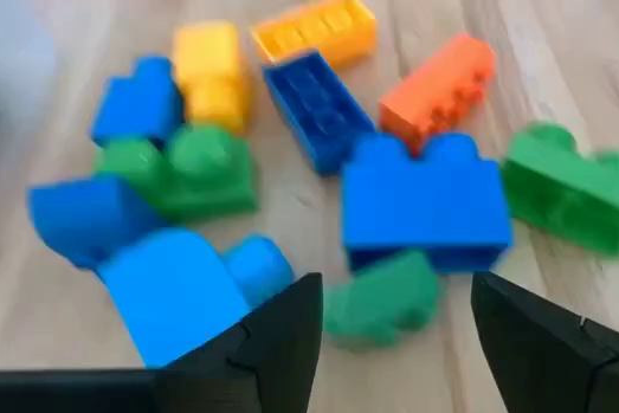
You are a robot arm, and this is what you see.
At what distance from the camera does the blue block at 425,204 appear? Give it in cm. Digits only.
15.8

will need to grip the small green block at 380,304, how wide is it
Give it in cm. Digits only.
2.9

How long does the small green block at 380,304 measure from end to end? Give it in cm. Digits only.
4.6

